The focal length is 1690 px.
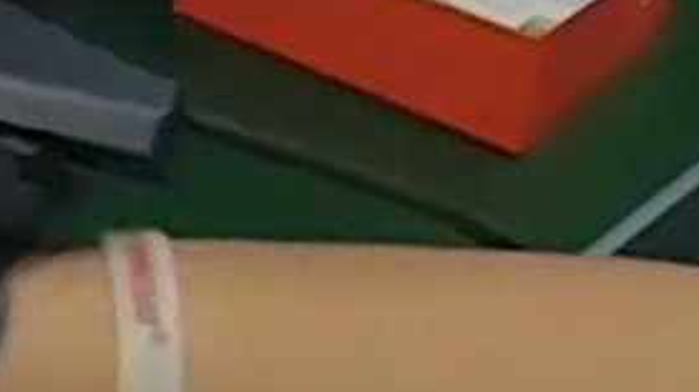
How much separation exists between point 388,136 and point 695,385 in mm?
413

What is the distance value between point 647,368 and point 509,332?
1.17 inches

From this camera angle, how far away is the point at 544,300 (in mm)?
331

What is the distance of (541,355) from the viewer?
0.330 metres

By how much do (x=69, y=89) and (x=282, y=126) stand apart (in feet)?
1.482

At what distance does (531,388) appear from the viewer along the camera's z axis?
33.1 centimetres

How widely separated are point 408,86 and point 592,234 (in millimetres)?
103

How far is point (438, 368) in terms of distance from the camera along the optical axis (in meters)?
0.341

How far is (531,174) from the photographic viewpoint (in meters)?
0.667

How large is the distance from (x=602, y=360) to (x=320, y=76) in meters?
0.413

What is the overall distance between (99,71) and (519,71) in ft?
1.306

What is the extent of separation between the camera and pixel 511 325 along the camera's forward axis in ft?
1.096

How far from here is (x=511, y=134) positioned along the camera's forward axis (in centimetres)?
69.7

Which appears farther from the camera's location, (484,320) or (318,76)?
(318,76)

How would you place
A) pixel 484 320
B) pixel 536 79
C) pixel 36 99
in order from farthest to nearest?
pixel 536 79 > pixel 484 320 > pixel 36 99

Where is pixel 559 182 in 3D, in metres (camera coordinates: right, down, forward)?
(0.081, -0.005, 0.659)

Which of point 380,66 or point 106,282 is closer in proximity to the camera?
point 106,282

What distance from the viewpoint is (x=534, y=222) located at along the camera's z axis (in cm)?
67.7

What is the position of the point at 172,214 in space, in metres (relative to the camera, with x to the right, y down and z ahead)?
(-0.035, 0.004, 0.329)

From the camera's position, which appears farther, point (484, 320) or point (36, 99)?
point (484, 320)

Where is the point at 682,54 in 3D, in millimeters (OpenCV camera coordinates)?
(233, -100, 1192)

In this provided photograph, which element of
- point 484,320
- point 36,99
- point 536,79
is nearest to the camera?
point 36,99

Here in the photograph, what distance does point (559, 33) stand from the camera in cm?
68.2
